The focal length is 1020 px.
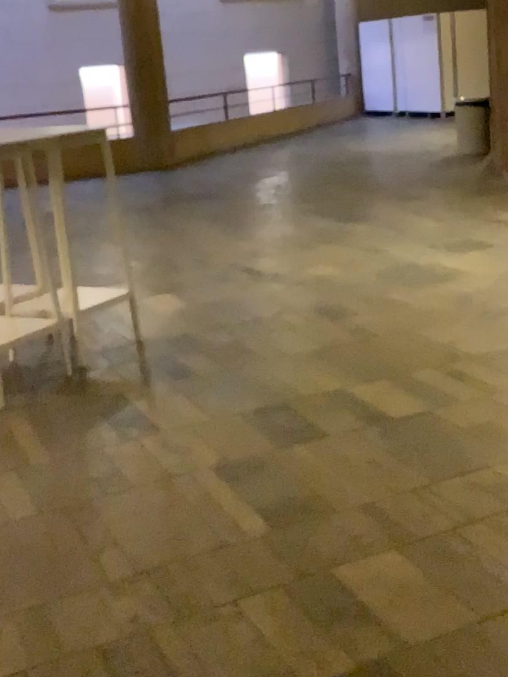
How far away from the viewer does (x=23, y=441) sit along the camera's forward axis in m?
4.18

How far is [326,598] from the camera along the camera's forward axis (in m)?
2.83

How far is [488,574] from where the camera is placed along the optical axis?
2.86m

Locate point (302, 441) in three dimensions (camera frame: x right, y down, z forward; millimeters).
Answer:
(188, 391, 3922)

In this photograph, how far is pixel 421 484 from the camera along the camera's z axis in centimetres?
345

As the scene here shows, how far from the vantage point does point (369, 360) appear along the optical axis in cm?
476

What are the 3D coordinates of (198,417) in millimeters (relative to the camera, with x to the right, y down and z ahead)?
(-227, 326, 4266)

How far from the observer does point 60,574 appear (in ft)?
10.2

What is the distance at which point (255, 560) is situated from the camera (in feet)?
10.1

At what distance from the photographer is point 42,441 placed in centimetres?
417

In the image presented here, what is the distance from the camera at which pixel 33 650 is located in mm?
2742

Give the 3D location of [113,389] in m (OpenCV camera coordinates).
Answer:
(-0.64, 0.23, 4.70)
